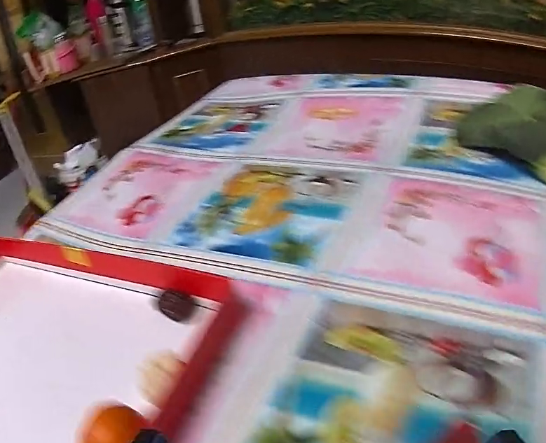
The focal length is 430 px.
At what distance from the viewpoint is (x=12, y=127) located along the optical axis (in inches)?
68.56

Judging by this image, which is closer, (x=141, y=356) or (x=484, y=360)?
(x=484, y=360)

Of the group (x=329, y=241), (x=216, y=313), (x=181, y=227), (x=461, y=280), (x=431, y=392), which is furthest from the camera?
(x=181, y=227)

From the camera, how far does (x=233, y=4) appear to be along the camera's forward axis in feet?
4.467

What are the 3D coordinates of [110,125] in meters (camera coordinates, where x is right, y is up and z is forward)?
(-0.652, 0.408, 1.632)

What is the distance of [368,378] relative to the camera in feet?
0.639

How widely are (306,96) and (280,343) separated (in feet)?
1.208

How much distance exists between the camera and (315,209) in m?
0.328

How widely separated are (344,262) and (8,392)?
9.23 inches

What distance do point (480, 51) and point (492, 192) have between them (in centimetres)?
88.7

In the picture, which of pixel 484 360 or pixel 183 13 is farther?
pixel 183 13

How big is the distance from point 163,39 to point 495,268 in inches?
60.53

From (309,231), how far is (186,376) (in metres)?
0.147

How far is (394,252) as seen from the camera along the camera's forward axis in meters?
0.270

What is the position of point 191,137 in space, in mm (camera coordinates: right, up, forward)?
(-95, 100, 496)

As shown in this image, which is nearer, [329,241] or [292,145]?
[329,241]

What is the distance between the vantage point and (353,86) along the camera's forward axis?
50.4cm

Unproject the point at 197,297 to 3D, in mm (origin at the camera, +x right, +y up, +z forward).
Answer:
(-45, -44, 251)

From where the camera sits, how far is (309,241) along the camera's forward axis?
295mm

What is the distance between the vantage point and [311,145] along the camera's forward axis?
42.8cm

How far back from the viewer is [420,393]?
18.1 centimetres

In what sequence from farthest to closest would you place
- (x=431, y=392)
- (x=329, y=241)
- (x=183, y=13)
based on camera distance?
1. (x=183, y=13)
2. (x=329, y=241)
3. (x=431, y=392)

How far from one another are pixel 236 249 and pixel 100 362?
122 mm
